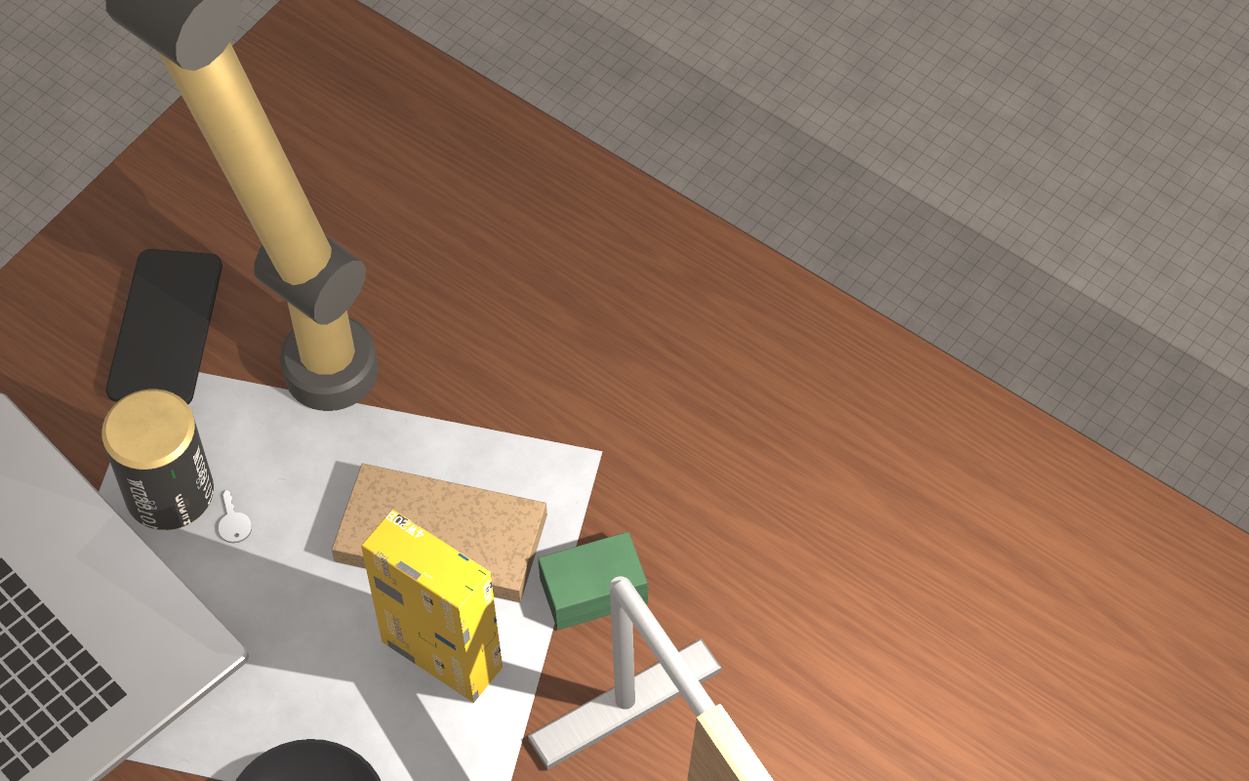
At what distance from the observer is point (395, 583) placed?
6.602 ft

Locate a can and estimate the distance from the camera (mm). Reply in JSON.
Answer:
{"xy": [158, 459], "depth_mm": 2103}

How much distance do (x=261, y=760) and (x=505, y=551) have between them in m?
0.259

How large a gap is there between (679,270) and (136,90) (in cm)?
125.4

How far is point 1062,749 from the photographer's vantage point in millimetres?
2081

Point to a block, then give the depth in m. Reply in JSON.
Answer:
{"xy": [588, 578], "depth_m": 2.122}

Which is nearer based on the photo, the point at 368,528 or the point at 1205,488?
the point at 368,528

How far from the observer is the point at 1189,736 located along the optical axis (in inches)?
82.08

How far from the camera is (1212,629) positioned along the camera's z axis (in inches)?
83.97

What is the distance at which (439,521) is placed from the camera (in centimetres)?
216.9

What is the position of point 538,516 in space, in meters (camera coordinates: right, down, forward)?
(-0.070, 0.103, 2.170)

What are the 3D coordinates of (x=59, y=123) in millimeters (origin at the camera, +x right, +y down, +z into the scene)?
(-706, -333, 3326)

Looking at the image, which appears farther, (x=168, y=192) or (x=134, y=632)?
(x=168, y=192)

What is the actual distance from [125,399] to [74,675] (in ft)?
0.729

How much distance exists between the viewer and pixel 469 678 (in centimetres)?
206.9

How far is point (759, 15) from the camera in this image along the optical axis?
3.396m

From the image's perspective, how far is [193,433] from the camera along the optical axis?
2120 millimetres

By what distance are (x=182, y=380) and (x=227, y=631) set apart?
24.5 centimetres
